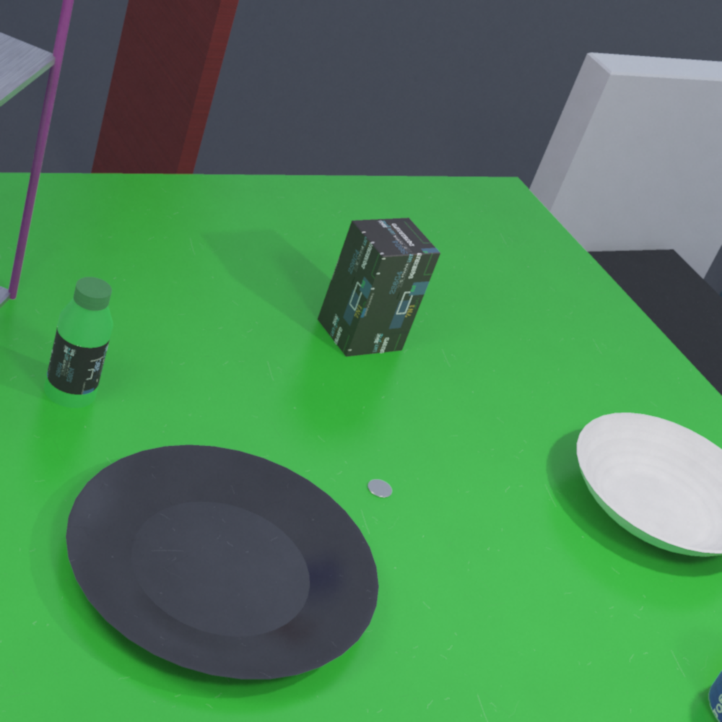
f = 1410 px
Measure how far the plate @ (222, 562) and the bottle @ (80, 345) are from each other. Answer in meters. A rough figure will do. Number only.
0.2
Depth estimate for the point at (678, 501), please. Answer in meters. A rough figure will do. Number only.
1.4
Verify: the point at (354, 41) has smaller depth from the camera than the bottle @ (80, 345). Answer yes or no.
No.
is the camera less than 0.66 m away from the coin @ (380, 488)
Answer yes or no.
No.
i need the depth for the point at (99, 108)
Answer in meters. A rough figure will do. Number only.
3.1
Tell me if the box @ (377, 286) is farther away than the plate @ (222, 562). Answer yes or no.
Yes.
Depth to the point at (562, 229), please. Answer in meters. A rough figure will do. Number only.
1.8
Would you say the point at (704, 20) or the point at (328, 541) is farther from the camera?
point at (704, 20)
